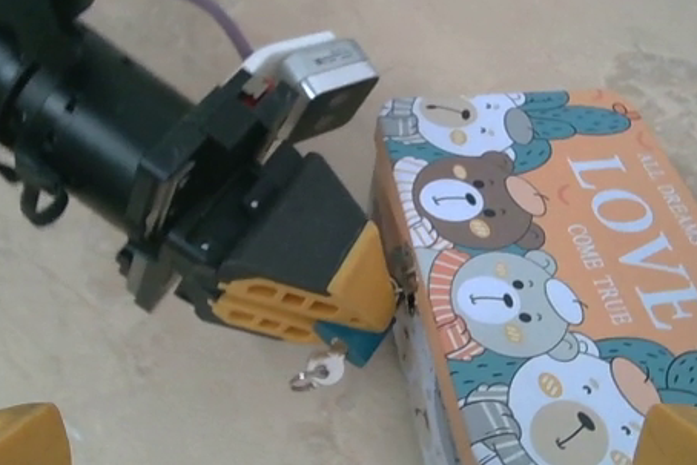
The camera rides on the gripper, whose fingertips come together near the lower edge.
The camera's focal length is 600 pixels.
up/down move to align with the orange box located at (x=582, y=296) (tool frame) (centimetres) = down 5.6
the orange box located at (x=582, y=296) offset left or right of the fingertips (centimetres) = right 8.8
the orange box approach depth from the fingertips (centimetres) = 12.5
